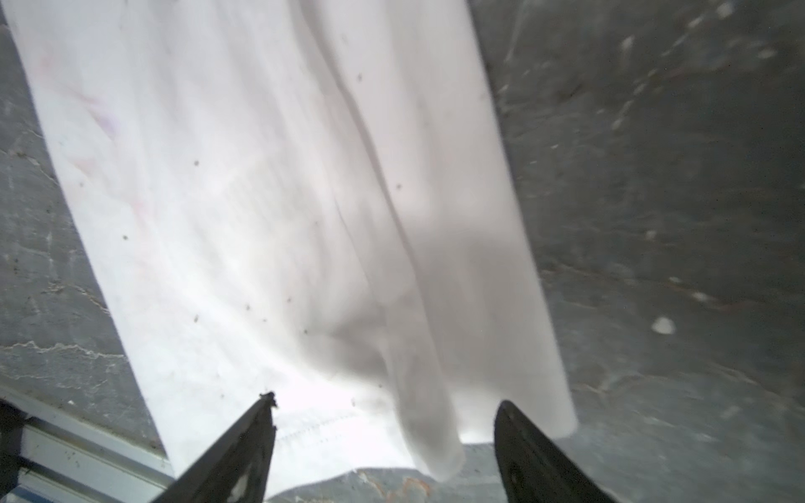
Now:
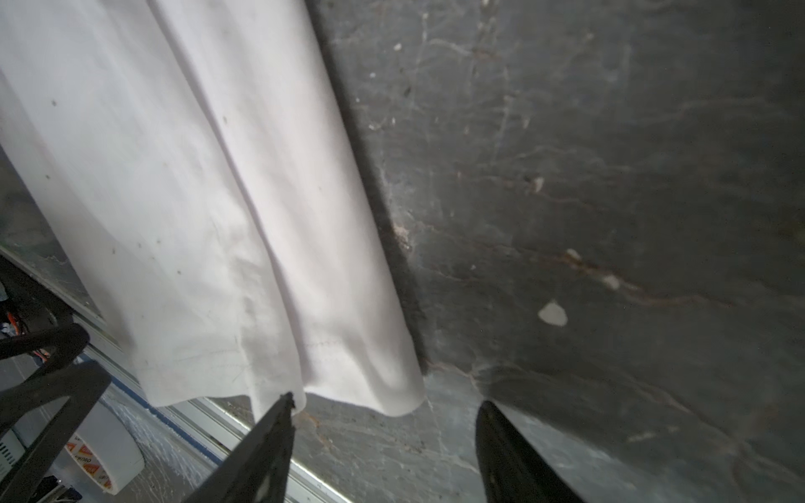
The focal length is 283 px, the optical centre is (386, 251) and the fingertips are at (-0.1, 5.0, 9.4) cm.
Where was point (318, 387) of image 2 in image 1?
[462, 433]
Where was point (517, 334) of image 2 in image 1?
[638, 346]
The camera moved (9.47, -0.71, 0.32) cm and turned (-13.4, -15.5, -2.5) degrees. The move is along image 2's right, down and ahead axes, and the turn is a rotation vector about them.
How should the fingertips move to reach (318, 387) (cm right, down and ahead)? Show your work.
Match in image 1: (462, 433)
Lens distortion: small
Without the rotation = (462, 433) rotated by (13.4, 15.5, 2.5) degrees = (531, 368)
Parallax in x = 531 - 318 = 213 px
Pixels from centre = 531 - 386 = 145 px
Depth = (focal length · move right - pixels from centre · move ahead) / parallax = (283 · 9.47 - 145 · 0.32) / 213 = (2680.01 - 46.4) / 213 = 2633.61 / 213 = 12.4 cm
Right of the camera ≈ -2.9 cm
Down from the camera ≈ 5.5 cm
From the fingertips = (right, down, depth) - fingertips = (-2.9, 5.5, 12.4) - (-0.1, 5.0, 9.4) = (-2.8, 0.5, 3.0) cm
Between the fingers? no
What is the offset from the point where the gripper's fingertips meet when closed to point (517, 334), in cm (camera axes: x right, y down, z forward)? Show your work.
Match in image 1: (638, 346)
Lens distortion: small
Without the rotation = (638, 346) rotated by (13.4, 15.5, 2.5) degrees = (791, 312)
Parallax in x = 791 - 517 = 274 px
Pixels from centre = 791 - 386 = 405 px
Depth = (focal length · move right - pixels from centre · move ahead) / parallax = (283 · 9.47 - 405 · 0.32) / 274 = (2680.01 - 129.6) / 274 = 2550.41 / 274 = 9.3 cm
Right of the camera = (x - centre x) · depth / focal length = (517 - 386) · 9.3 / 283 = 4.3 cm
Down from the camera = (y - centre y) · depth / focal length = (334 - 251) · 9.3 / 283 = 2.7 cm
From the fingertips = (right, down, depth) - fingertips = (4.3, 2.7, 9.3) - (-0.1, 5.0, 9.4) = (4.4, -2.3, -0.1) cm
Between the fingers? no
